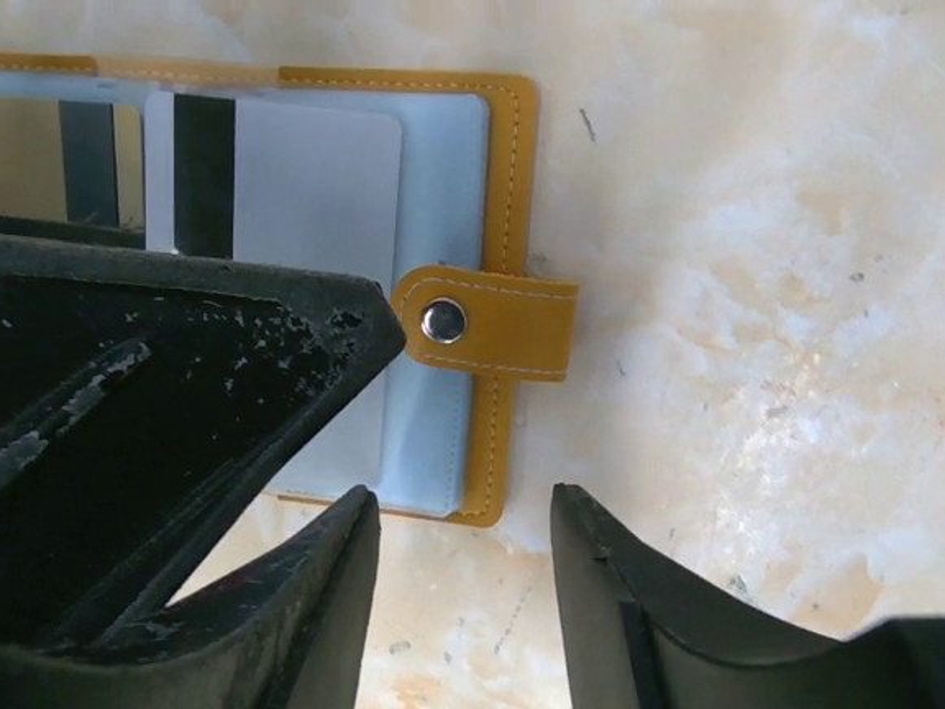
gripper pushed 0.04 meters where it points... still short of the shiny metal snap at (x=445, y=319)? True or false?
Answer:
false
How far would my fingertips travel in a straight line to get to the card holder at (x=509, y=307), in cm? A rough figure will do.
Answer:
4 centimeters
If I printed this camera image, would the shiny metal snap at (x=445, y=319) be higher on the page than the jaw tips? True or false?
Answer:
true
